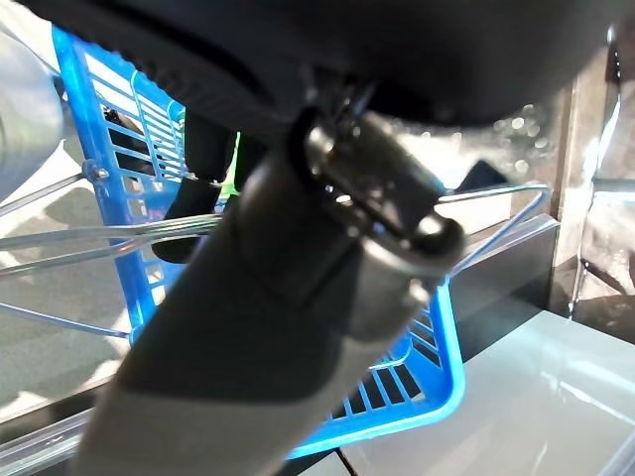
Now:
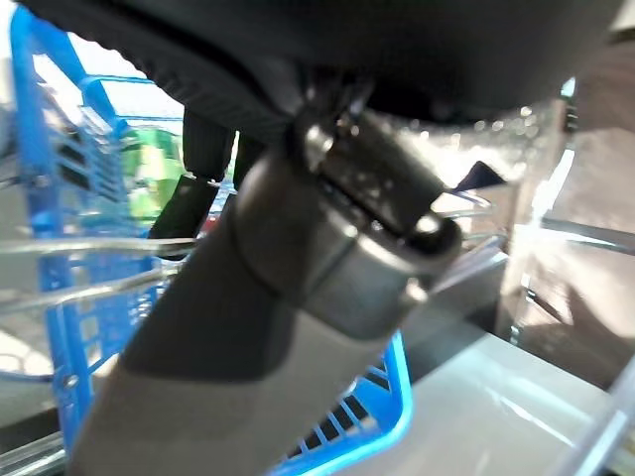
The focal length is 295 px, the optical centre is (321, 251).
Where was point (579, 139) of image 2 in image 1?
[628, 88]
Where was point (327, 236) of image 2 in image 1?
moved
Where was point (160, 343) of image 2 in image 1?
on the gripper
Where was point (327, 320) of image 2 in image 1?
moved
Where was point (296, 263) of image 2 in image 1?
moved
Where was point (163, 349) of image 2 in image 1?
on the gripper
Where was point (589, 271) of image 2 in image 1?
out of view
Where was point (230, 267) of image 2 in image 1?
on the gripper
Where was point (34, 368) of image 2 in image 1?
hidden
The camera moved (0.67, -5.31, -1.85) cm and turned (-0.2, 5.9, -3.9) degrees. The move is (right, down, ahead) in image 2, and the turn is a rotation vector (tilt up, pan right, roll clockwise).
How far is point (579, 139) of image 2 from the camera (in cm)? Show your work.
Match in image 1: (628, 88)
Lens distortion: too large to triangulate
Depth by eye ≈ 85.2 cm
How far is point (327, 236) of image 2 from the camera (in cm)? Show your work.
Match in image 1: it moved, so can't triangulate
Depth by eye ≈ 4.9 cm
